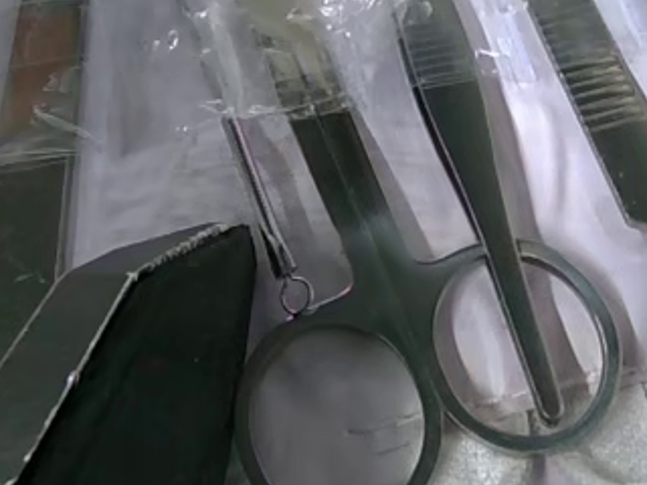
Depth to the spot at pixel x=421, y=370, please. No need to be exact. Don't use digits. ten centimetres
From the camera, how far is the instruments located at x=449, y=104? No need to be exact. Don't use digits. eleven centimetres
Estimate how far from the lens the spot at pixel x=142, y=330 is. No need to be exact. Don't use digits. seven centimetres
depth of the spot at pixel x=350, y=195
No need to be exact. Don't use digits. eleven centimetres
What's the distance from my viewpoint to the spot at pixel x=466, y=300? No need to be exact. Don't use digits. ten centimetres
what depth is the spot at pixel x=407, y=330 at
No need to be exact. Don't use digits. ten centimetres
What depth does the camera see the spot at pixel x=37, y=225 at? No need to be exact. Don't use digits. eleven centimetres
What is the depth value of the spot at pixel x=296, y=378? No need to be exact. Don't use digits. ten centimetres
